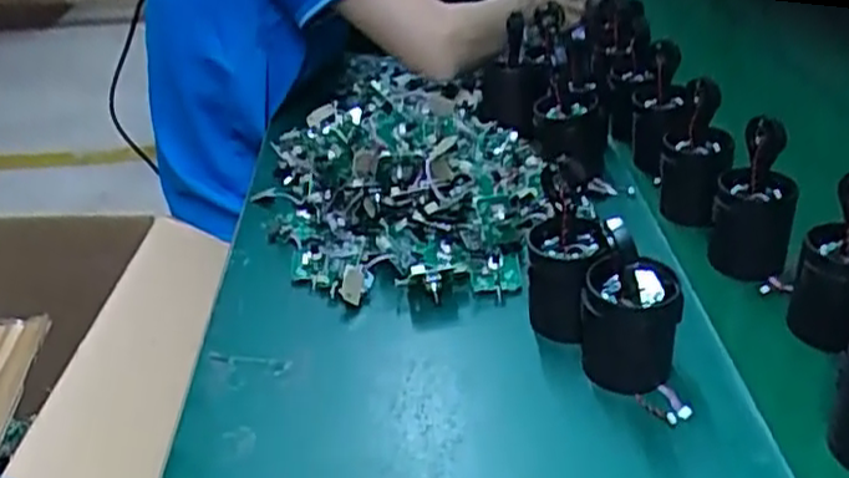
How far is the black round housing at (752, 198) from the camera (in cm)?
58.9
